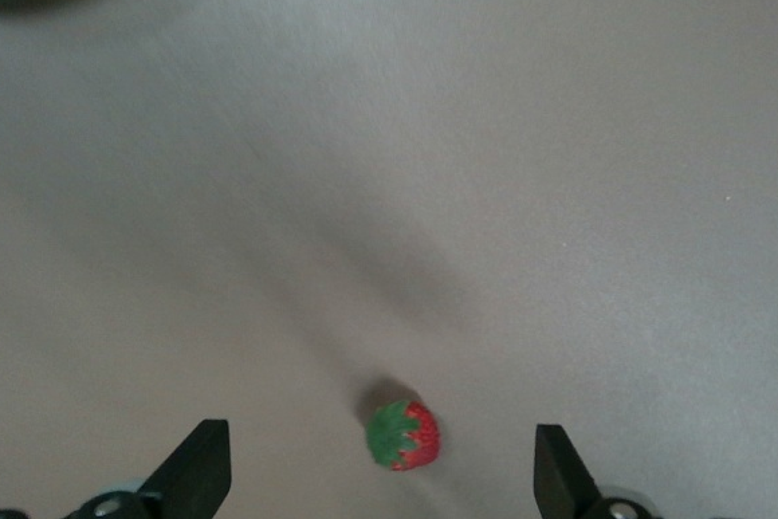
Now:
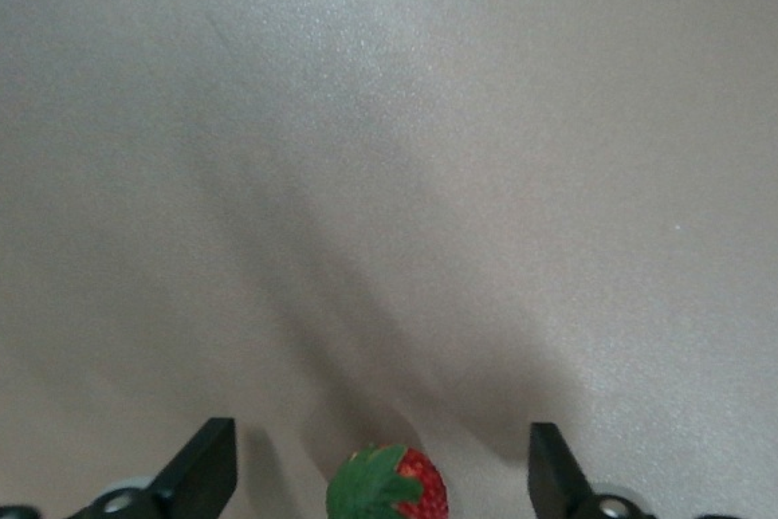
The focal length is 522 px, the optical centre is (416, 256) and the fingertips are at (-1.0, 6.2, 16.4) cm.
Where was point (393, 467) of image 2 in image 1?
[402, 413]
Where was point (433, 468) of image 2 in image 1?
[428, 411]
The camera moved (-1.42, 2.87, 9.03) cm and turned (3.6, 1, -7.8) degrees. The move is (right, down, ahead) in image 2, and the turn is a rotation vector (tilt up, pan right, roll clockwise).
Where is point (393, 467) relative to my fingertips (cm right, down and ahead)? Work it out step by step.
In image 1: (402, 413)
Lens distortion: small
Corrected for the turn = (402, 413) rotated by (-3.6, -1, 7.8) degrees = (369, 445)
Shift in x = 369 - 393 = -24 px
Pixels from centre = 369 - 416 = -47 px
Depth = (focal length · move right - pixels from centre · move ahead) / shift = (522 · (-1.42) - (-47) · 9.03) / (-24) = (-741.24 - (-424.41)) / (-24) = -316.83 / (-24) = 13.2 cm
Right of the camera = (x - centre x) · depth / focal length = (393 - 416) · 13.2 / 522 = -0.6 cm
Down from the camera = (y - centre y) · depth / focal length = (467 - 256) · 13.2 / 522 = 5.3 cm
From the fingertips = (right, down, depth) - fingertips = (-0.6, 5.3, 13.2) - (-1.0, 6.2, 16.4) = (0.4, -0.9, -3.2) cm
Is that point where the fingertips would close? maybe
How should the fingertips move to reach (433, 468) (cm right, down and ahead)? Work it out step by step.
In image 1: (428, 411)
Lens distortion: small
Corrected for the turn = (428, 411) rotated by (-3.6, -1, 7.8) degrees = (395, 447)
Shift in x = 395 - 433 = -38 px
Pixels from centre = 395 - 416 = -21 px
Depth = (focal length · move right - pixels from centre · move ahead) / shift = (522 · (-1.42) - (-21) · 9.03) / (-38) = (-741.24 - (-189.63)) / (-38) = -551.61 / (-38) = 14.5 cm
Right of the camera = (x - centre x) · depth / focal length = (433 - 416) · 14.5 / 522 = 0.5 cm
Down from the camera = (y - centre y) · depth / focal length = (468 - 256) · 14.5 / 522 = 5.9 cm
From the fingertips = (right, down, depth) - fingertips = (0.5, 5.9, 14.5) - (-1.0, 6.2, 16.4) = (1.5, -0.3, -1.9) cm
Is that point where the fingertips would close? yes
